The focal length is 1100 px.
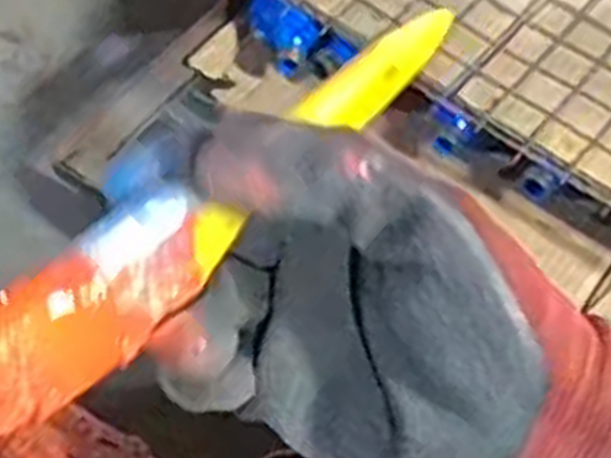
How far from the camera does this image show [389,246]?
26.8 centimetres

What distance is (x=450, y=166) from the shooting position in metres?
0.874

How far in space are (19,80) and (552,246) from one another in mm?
523

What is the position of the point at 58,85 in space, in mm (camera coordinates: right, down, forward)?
(-238, -139, 1054)

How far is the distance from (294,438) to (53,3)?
87.5 centimetres

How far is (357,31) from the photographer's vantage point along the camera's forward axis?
0.830 meters

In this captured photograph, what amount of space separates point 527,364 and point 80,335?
0.363 feet

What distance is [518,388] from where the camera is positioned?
28.0 cm

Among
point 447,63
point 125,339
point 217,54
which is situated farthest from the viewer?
point 217,54

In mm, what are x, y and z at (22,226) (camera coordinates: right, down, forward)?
(-241, -2, 930)

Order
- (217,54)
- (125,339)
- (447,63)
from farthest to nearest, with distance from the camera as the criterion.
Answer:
(217,54) → (447,63) → (125,339)

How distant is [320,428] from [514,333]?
0.064 meters

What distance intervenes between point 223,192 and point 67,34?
863 mm

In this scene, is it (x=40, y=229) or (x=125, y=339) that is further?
(x=40, y=229)

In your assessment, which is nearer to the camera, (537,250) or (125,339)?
(125,339)

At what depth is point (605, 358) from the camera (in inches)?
11.47

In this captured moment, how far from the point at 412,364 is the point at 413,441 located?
2.2 centimetres

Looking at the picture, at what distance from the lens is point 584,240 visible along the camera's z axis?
0.841 metres

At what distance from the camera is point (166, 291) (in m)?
0.265

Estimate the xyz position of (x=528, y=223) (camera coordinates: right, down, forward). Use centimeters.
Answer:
(16.9, -0.5, 85.1)

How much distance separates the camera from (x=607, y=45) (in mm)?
836

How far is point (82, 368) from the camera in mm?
249

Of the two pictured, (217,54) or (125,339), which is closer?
(125,339)
